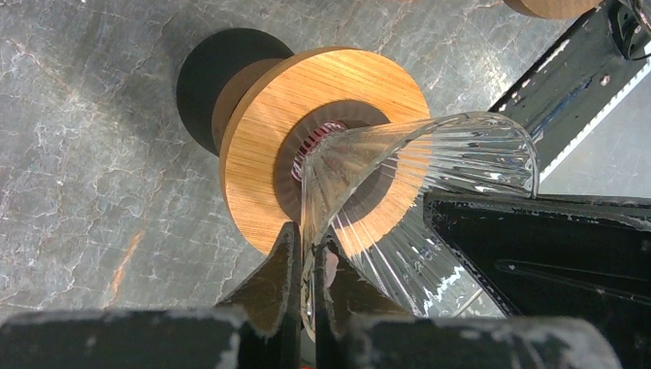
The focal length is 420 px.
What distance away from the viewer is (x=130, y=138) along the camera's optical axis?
0.276m

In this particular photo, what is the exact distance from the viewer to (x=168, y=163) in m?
0.294

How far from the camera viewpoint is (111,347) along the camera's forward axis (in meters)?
0.032

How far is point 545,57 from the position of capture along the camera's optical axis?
41.4cm

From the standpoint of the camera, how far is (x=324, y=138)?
0.560 ft

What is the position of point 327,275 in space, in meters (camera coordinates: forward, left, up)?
(0.095, 0.000, -0.020)

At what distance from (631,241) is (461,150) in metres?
0.067

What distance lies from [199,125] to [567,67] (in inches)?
14.71

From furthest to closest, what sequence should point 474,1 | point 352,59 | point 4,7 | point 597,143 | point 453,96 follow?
point 597,143 → point 453,96 → point 474,1 → point 4,7 → point 352,59

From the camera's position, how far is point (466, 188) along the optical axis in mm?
180

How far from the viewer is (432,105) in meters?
0.375

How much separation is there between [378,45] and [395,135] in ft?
0.649

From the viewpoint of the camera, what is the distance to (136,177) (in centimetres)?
28.9

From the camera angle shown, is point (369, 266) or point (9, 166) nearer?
point (369, 266)

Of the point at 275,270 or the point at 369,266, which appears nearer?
the point at 275,270

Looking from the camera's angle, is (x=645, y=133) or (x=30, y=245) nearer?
(x=30, y=245)

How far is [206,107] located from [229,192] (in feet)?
0.348

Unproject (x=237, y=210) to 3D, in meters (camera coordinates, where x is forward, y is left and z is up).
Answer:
(0.169, 0.036, -0.010)

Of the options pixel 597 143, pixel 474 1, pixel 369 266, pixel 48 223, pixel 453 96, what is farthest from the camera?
pixel 597 143

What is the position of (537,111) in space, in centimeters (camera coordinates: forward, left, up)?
(43.6, -21.9, 7.6)

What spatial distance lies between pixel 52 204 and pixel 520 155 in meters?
0.280

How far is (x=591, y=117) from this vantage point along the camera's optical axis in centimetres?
47.5

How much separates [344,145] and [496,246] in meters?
0.067
